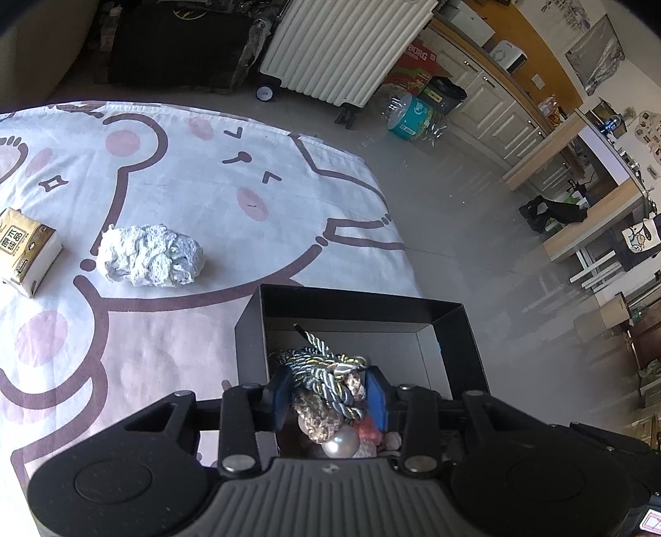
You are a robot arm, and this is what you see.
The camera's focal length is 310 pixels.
The z-distance from the camera to pixel (425, 64) is 921 millimeters.
From the look of it, pixel (544, 224) is 1451 millimeters from the camera.
The picture puts pixel (150, 267) at a depth of 187 millimeters.
Measured point to point, pixel (464, 334) and pixel (556, 360) are 986 millimeters apart.
The vector from pixel (425, 64) to pixel (544, 224) has a length of 1142 millimeters.
